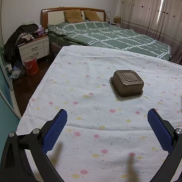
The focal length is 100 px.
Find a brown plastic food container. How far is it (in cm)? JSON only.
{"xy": [127, 84], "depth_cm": 19.6}
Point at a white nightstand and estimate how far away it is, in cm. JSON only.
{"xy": [33, 49], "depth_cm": 126.7}
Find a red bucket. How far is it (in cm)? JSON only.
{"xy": [31, 65], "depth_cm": 118.9}
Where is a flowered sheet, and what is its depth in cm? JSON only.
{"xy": [90, 105], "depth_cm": 17.9}
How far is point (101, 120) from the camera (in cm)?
15.9
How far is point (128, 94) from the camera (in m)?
0.208
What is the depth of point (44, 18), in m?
1.338
